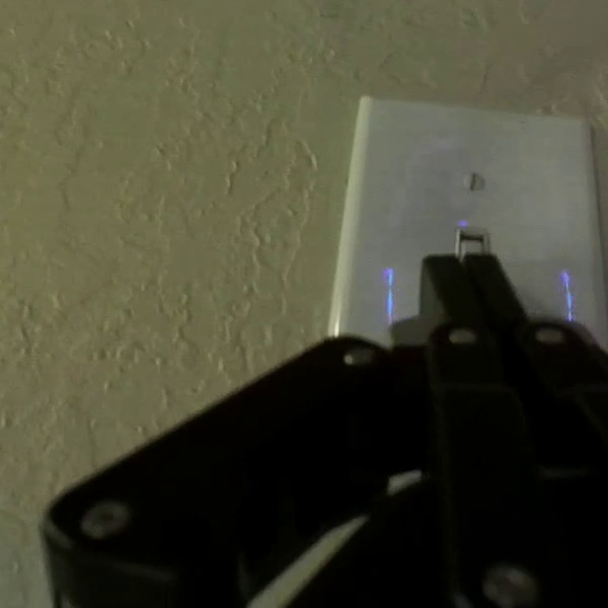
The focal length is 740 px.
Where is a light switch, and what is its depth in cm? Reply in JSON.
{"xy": [528, 172], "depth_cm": 24.3}
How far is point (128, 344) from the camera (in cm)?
21.3
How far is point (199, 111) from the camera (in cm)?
25.7
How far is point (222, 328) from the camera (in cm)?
21.6
